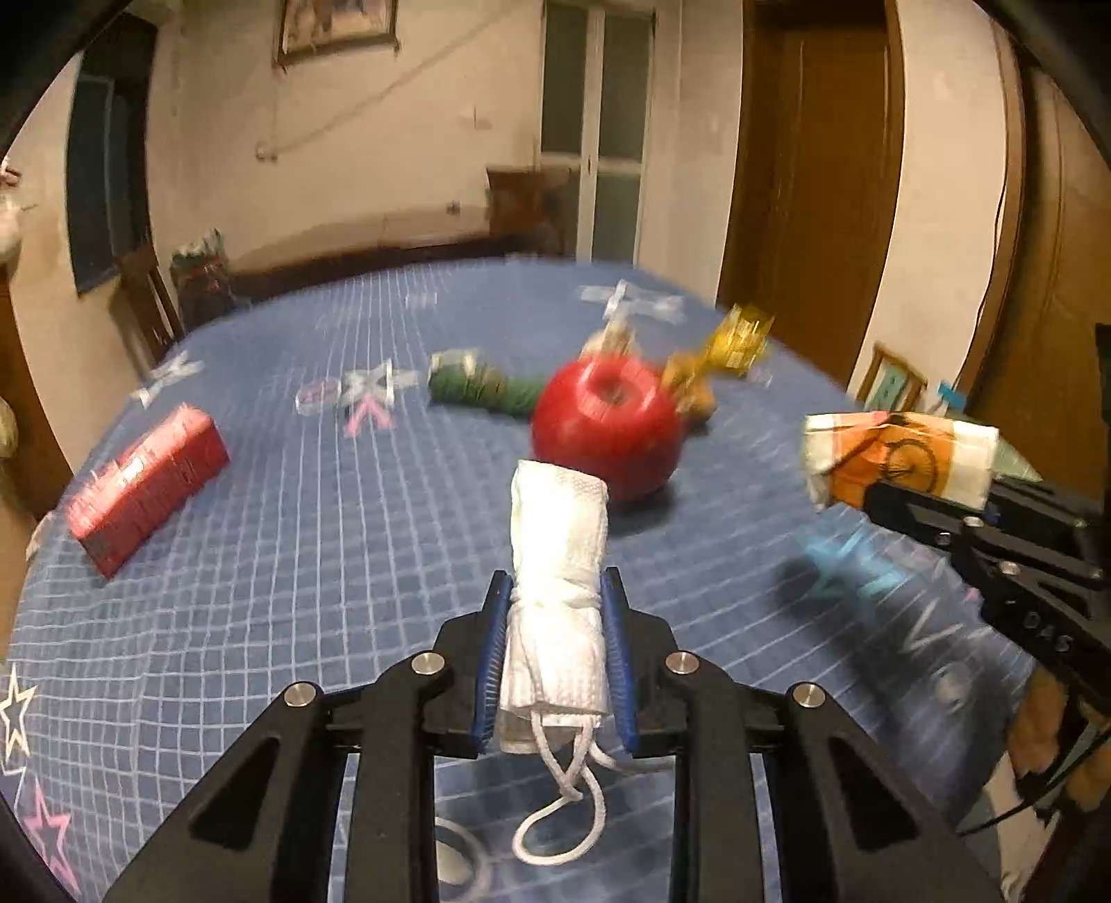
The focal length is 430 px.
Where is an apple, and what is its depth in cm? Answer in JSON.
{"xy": [607, 421], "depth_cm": 18.9}
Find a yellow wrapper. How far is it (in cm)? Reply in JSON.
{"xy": [896, 453], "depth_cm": 12.0}
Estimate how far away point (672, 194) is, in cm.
201.0
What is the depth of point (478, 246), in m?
0.929
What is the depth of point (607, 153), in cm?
184.9
